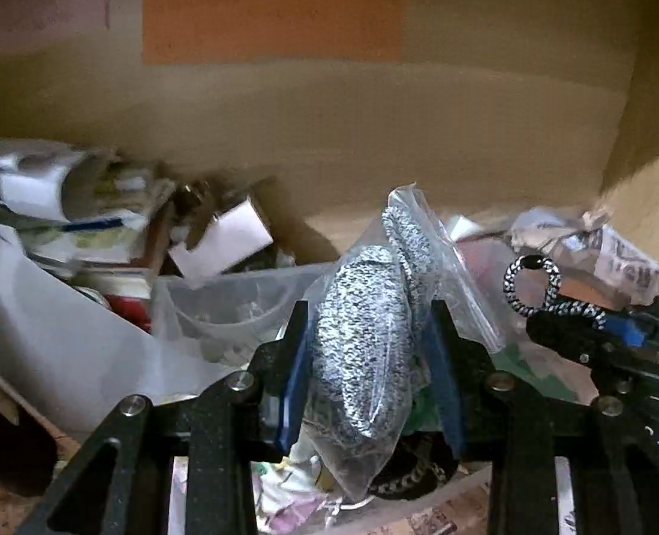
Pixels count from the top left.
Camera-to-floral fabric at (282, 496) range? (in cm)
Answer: Around 12.5 centimeters
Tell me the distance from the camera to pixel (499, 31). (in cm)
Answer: Around 24.7 centimeters
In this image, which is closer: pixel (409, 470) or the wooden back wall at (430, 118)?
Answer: Pixel (409, 470)
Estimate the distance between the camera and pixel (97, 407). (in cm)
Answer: Around 18.9 centimeters
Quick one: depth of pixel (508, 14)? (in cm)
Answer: Around 23.7 centimeters
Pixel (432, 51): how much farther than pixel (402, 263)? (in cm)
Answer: Around 12.7 centimeters
